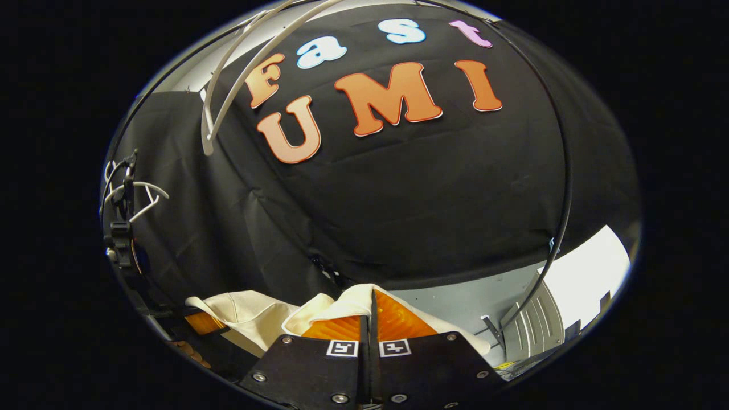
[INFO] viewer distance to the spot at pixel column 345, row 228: 101.4 cm
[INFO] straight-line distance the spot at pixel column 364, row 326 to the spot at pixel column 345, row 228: 93.8 cm
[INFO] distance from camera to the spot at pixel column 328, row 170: 82.6 cm
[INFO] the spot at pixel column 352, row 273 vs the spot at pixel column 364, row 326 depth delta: 114.7 cm
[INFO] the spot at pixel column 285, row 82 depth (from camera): 59.9 cm
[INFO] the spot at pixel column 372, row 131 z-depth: 68.9 cm
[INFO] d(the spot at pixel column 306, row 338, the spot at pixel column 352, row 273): 125.2 cm
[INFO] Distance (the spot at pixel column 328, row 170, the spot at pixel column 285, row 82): 57.5 cm
